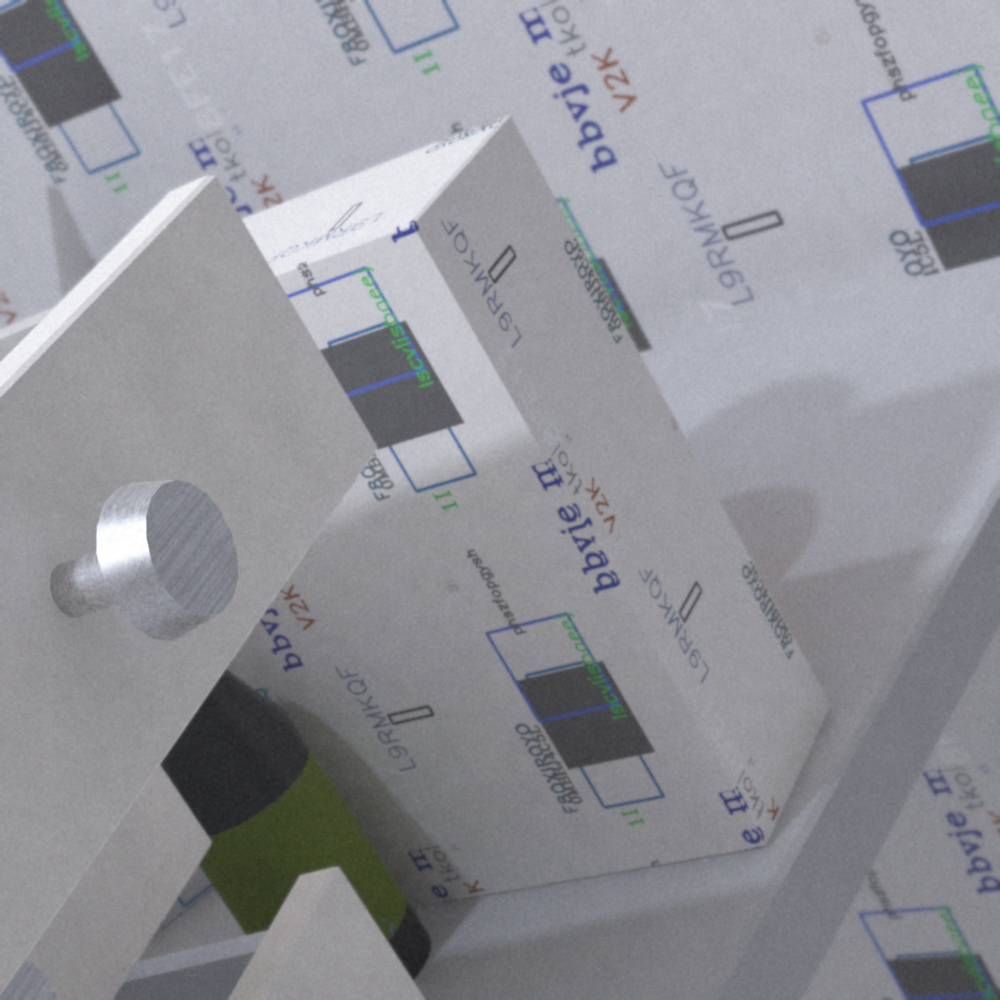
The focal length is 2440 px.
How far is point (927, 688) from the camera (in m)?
0.722
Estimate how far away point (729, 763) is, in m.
0.656
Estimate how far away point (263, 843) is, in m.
0.669
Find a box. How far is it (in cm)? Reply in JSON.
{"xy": [515, 554], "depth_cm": 63.9}
